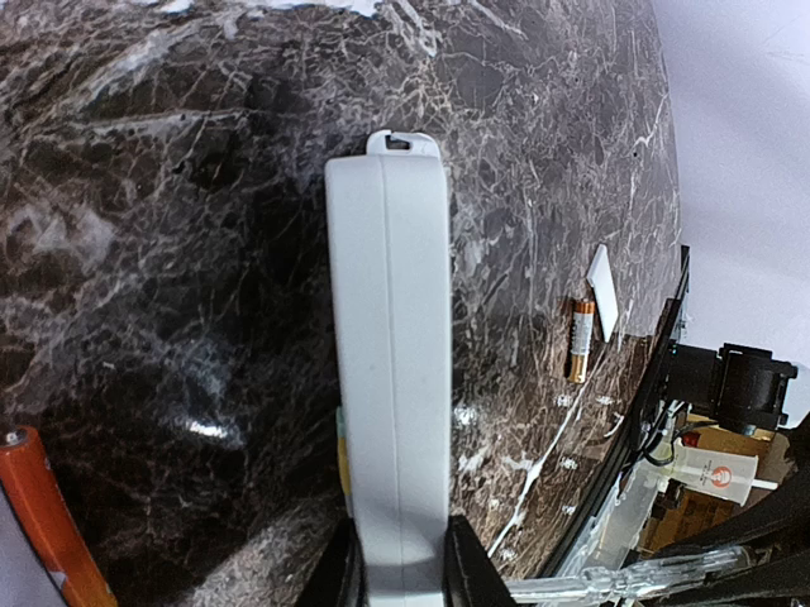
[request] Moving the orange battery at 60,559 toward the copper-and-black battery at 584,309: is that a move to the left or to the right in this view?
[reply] Right.
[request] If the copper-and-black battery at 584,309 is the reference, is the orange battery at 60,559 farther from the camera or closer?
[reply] Closer.
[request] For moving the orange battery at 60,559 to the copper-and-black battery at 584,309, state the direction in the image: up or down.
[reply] Up.
